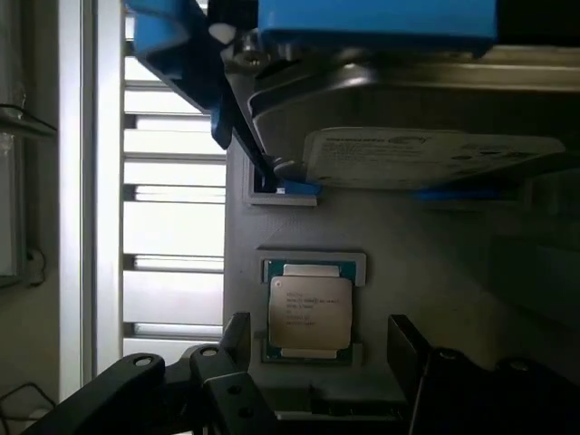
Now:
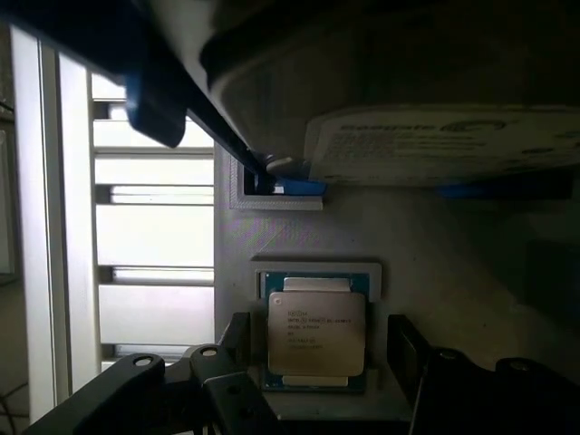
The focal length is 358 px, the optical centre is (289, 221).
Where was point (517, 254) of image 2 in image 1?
[481, 248]
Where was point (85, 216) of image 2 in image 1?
[114, 211]
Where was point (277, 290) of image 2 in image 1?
[278, 275]
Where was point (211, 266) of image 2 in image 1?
[221, 256]
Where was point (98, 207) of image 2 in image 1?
[125, 203]
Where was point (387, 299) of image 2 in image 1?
[371, 284]
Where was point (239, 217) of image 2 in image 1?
[247, 212]
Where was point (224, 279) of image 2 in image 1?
[232, 266]
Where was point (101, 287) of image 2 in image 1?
[125, 273]
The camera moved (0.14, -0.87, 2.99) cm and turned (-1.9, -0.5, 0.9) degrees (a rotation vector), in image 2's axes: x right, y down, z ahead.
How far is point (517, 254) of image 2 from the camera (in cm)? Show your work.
In image 1: (481, 248)
Lens distortion: small
With the camera's turn undone = (481, 248) rotated by (1.9, 0.5, -0.9) degrees = (485, 233)
Parallax in x = 485 - 517 = -32 px
Pixels from centre = 485 - 289 = 196 px
Depth = (focal length * move right - pixels from centre * move ahead) / parallax = (358 * 0.14 - 196 * 2.99) / (-32) = (50.12 - 586.04) / (-32) = -535.92 / (-32) = 16.7 cm
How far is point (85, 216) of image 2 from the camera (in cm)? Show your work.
In image 1: (114, 211)
Lens distortion: small
With the camera's turn undone = (114, 211) rotated by (1.9, 0.5, -0.9) degrees = (117, 202)
Parallax in x = 117 - 85 = 32 px
Pixels from centre = 117 - 289 = -172 px
Depth = (focal length * move right - pixels from centre * move ahead) / parallax = (358 * 0.14 - (-172) * 2.99) / 32 = (50.12 - (-514.28)) / 32 = 564.4 / 32 = 17.6 cm
